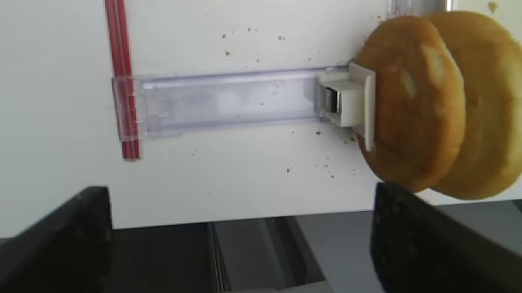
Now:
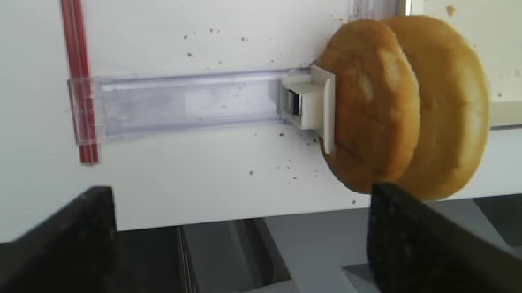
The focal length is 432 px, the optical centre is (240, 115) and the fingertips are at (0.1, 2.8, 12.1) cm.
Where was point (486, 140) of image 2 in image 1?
out of view
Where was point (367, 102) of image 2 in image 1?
[410, 99]
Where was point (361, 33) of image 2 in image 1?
[402, 29]
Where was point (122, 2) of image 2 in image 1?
[163, 2]
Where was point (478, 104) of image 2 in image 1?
out of view
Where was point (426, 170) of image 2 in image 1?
[471, 168]
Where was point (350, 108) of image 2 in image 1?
[391, 105]
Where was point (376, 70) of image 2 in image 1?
[419, 66]
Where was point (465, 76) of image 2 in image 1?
[512, 71]
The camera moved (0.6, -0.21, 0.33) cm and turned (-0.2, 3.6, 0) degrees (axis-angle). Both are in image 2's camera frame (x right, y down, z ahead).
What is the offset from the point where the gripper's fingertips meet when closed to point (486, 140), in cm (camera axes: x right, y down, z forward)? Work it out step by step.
Match in image 1: out of view, so can't triangulate
Estimated depth: about 18.8 cm
Right of the camera = (x - centre x) * depth / focal length = (486 - 240) * 18.8 / 432 = 10.7 cm
Down from the camera = (y - centre y) * depth / focal length = (140 - 115) * 18.8 / 432 = 1.1 cm
From the fingertips = (right, down, depth) - fingertips = (10.7, 1.1, 18.8) - (0.1, 2.8, 12.1) = (10.6, -1.7, 6.7) cm
Between the fingers? no
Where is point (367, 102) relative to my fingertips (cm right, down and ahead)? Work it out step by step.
Match in image 1: (410, 99)
Lens distortion: small, but the shift is too small to rely on once the turn is undone
Estimated depth: about 20.1 cm
Right of the camera = (x - centre x) * depth / focal length = (367 - 240) * 20.1 / 432 = 5.9 cm
Down from the camera = (y - centre y) * depth / focal length = (102 - 115) * 20.1 / 432 = -0.6 cm
From the fingertips = (right, down, depth) - fingertips = (5.9, -0.6, 20.1) - (0.1, 2.8, 12.1) = (5.8, -3.4, 8.0) cm
Between the fingers? no
